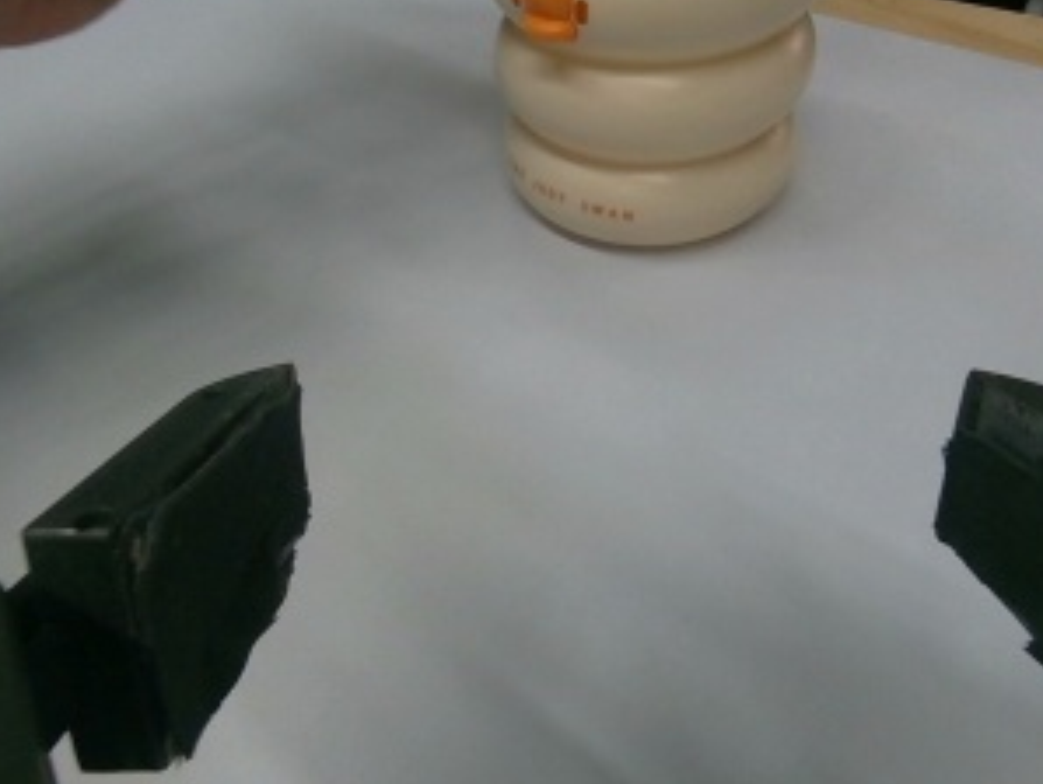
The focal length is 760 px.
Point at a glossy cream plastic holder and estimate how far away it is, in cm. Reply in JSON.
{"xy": [656, 36], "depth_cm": 20.0}
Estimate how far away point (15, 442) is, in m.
0.22
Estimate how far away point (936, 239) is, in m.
0.25
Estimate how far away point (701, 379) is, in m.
0.22
